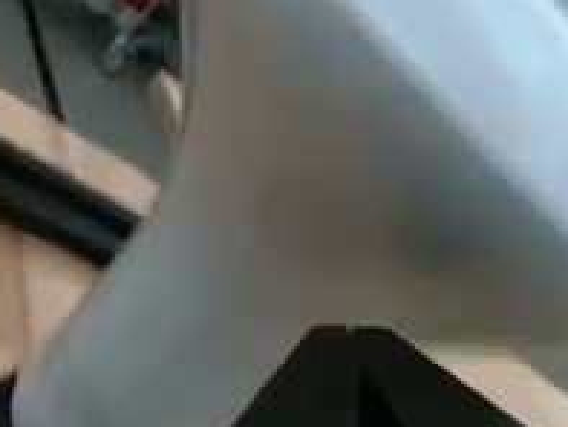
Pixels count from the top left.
distance camera to pixel x=488, y=382 (m):
1.28
camera-to-pixel x=477, y=168 distance (m):
0.11
Euclidean distance pixel x=33, y=263 to pixel x=93, y=67 (m):
2.81
distance camera to pixel x=500, y=393 (m):
1.30
pixel x=93, y=67/pixel x=33, y=263 closer to camera:
pixel x=33, y=263
sensor-to-pixel x=116, y=125 distance (m):
3.09
